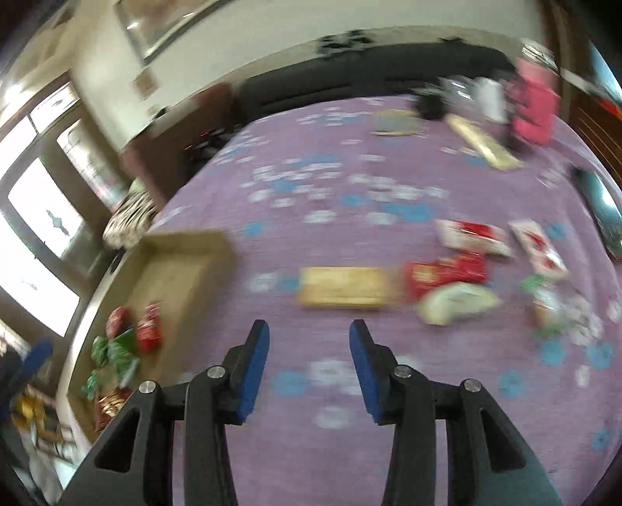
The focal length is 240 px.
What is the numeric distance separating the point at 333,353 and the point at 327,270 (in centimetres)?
7.1

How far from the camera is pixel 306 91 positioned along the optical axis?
3.840ft

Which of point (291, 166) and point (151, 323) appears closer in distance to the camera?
point (151, 323)

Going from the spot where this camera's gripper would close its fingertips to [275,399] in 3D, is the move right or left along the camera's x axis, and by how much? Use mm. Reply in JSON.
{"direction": "left", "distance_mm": 28}

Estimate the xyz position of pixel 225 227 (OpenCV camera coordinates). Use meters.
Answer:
(-0.117, -0.049, 0.314)

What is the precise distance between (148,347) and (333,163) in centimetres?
34.2

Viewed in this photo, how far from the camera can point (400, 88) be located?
0.972 meters

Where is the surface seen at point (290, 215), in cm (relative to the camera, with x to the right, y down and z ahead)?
(-2.4, -5.8, 28.5)

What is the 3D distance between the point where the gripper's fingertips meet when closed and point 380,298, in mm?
73

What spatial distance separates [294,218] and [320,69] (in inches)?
52.14

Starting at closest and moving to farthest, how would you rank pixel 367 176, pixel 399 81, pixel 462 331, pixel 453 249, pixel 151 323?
pixel 462 331, pixel 453 249, pixel 151 323, pixel 367 176, pixel 399 81

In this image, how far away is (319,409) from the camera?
14.8 cm

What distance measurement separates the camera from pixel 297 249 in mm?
247

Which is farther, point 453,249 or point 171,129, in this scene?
point 171,129

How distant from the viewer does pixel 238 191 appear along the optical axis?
36.6 centimetres

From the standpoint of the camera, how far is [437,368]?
13.9 cm

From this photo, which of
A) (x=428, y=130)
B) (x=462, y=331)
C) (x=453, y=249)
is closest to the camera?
(x=462, y=331)

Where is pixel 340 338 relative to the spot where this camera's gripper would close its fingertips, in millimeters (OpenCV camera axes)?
(22, 22, 48)

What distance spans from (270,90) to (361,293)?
157.4 centimetres

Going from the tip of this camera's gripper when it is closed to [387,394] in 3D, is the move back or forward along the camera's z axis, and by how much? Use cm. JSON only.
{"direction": "back", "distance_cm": 6.3}

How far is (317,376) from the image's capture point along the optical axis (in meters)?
0.164

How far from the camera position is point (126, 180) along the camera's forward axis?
7.841 feet

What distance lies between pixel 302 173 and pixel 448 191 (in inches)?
8.18

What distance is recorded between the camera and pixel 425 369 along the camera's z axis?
0.464ft

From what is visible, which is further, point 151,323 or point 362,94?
point 362,94

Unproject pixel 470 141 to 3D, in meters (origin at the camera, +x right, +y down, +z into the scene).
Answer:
(0.243, -0.183, 0.265)

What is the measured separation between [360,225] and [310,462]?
0.218 meters
